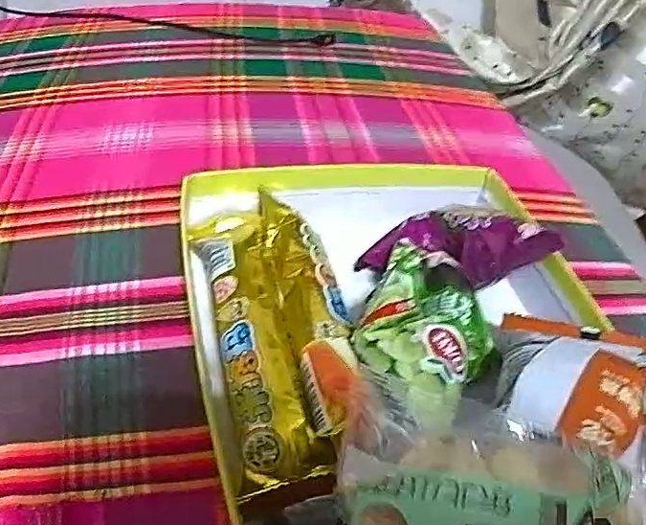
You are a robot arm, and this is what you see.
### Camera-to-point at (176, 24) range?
48.1 centimeters

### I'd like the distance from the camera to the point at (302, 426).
17.6 centimeters

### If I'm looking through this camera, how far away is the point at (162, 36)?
46.0 centimeters

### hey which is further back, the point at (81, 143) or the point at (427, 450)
the point at (81, 143)

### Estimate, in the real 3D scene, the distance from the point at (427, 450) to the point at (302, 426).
7.4 centimeters

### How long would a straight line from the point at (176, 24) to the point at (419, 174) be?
31.9 centimeters

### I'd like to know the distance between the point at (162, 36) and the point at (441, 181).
30.5 centimeters

